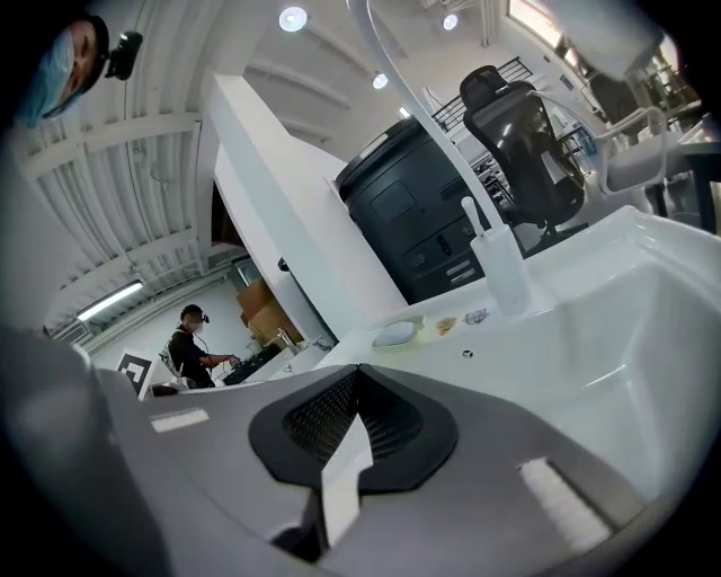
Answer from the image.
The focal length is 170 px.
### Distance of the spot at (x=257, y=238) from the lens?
approximately 136.0 cm

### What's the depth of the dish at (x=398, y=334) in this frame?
approximately 32.2 cm

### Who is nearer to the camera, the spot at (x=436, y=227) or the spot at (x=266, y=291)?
the spot at (x=436, y=227)

